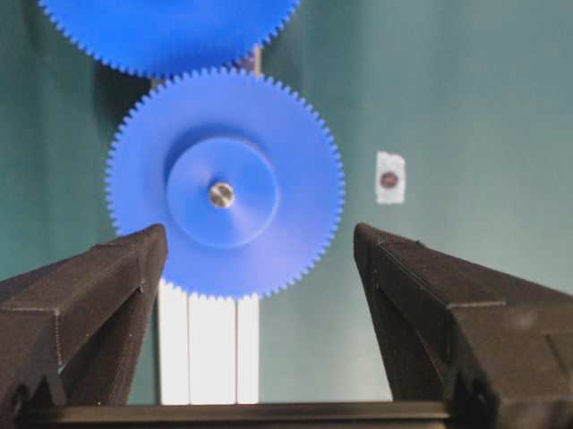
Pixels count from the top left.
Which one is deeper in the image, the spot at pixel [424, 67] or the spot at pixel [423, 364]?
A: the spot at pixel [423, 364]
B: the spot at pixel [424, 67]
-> B
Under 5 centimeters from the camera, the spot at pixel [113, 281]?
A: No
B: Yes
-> A
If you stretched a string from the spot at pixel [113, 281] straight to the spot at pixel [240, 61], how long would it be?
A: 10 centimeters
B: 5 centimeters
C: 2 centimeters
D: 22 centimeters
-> D
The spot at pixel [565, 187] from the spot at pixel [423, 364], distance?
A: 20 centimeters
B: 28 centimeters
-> B
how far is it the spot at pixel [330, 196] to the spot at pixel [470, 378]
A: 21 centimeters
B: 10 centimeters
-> A
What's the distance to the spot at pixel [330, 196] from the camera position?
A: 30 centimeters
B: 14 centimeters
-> A
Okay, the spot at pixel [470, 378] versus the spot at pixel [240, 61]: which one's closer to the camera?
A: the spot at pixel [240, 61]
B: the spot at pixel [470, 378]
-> B
